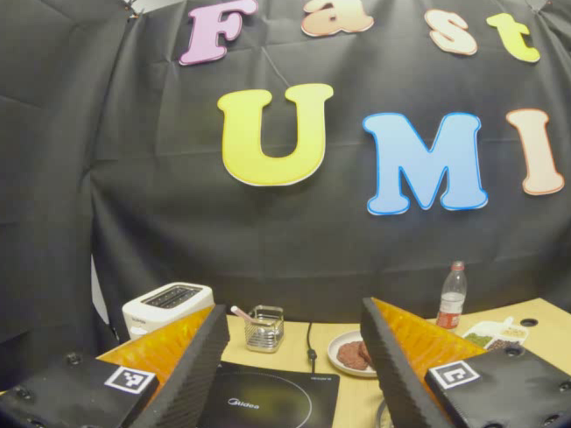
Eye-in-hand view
### Please give distance of the point at (359, 270) from the point at (436, 277).
A) 0.224m
B) 0.430m
C) 0.825m
A

### The point at (284, 390) closer than the point at (436, 277)?
A) No
B) Yes
B

### How much distance separates the camera from the point at (326, 76)?
A) 1.533m
B) 0.742m
B

### Tell me how far it is between the point at (422, 120) and the point at (348, 234).
A) 0.427m
B) 0.272m
A

### I'd like the distance from the camera to the point at (363, 168).
A) 0.732m
B) 1.356m
A

### Tell me how far into the scene the point at (348, 234) sits, measured from the camera.
A) 0.745m
B) 0.341m
C) 0.071m
D) 0.156m
A

